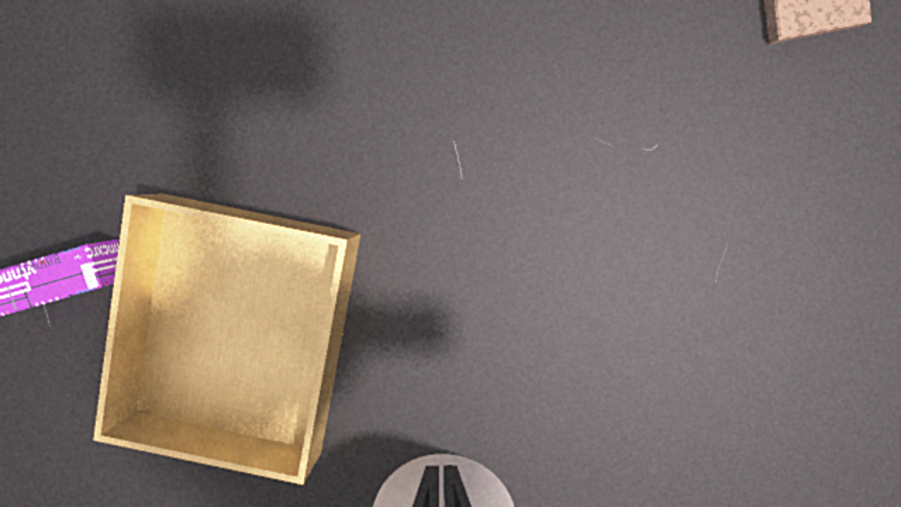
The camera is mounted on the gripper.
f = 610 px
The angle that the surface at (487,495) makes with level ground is 89 degrees.
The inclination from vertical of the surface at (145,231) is 0 degrees.
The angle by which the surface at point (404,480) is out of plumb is 1 degree.
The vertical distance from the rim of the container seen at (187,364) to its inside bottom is 2.7 centimeters.
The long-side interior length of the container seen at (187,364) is 10.0 centimeters.
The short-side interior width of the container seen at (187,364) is 8.5 centimeters.
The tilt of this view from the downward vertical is 7 degrees.
